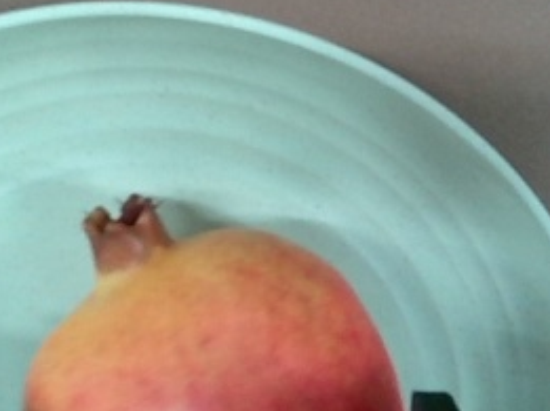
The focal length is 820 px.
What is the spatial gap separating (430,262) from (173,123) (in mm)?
70

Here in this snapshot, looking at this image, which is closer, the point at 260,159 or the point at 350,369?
the point at 350,369

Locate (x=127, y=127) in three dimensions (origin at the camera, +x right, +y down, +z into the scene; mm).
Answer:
(-34, -18, 186)

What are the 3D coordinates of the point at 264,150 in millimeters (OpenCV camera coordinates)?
(-3, -13, 190)

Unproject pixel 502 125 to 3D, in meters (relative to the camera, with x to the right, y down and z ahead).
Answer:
(0.056, -0.020, 0.201)

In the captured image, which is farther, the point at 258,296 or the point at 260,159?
the point at 260,159

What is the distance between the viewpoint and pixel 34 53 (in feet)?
0.560

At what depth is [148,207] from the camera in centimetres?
17.7

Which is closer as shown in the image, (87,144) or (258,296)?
(258,296)

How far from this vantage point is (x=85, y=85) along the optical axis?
0.179 m

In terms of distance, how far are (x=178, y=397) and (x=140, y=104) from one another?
0.070 meters

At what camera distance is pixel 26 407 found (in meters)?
0.156

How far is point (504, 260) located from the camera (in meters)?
0.192

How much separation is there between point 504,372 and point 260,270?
8.2 cm

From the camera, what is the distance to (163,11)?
162mm

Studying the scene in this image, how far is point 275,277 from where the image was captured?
0.510ft

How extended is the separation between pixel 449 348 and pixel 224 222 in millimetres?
64

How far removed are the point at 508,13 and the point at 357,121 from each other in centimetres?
4.7

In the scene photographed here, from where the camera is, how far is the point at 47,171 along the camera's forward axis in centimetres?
19.0

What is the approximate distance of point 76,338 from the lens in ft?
0.503
